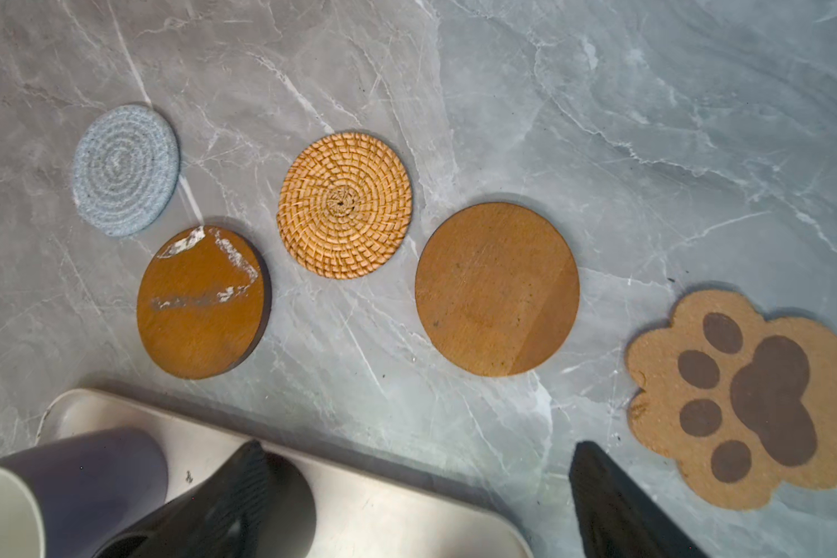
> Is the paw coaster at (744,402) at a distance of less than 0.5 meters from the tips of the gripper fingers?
Yes
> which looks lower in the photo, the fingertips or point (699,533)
Point (699,533)
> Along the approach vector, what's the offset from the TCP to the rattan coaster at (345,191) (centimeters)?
About 21 centimeters
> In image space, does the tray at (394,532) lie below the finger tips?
Yes
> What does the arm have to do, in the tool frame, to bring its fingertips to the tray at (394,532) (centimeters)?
Left: 2 centimeters, down: 18 centimeters and forward: 8 centimeters
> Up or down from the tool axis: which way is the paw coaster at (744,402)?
Down
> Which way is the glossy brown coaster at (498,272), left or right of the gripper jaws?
Right
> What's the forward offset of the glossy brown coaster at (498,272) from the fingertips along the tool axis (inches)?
About 6 inches
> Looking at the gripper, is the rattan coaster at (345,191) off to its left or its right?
Left
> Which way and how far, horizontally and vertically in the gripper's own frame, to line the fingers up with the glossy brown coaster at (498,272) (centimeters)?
Right: 5 centimeters and down: 4 centimeters
